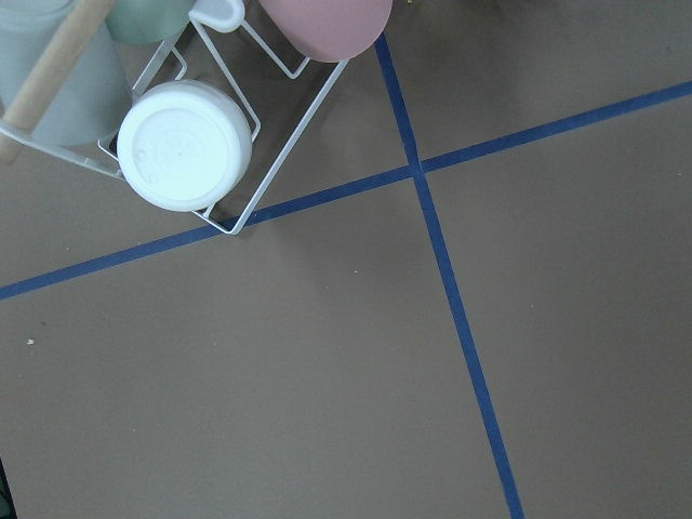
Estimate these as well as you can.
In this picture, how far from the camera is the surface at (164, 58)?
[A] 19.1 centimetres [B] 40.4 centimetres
[B] 40.4 centimetres
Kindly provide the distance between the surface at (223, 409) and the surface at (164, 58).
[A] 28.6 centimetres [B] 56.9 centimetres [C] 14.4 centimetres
[A] 28.6 centimetres
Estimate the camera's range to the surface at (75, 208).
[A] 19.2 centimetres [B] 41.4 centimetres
[B] 41.4 centimetres
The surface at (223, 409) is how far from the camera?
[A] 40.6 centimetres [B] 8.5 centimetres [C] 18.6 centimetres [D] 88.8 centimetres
[A] 40.6 centimetres
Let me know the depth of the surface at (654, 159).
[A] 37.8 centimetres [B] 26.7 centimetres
[A] 37.8 centimetres
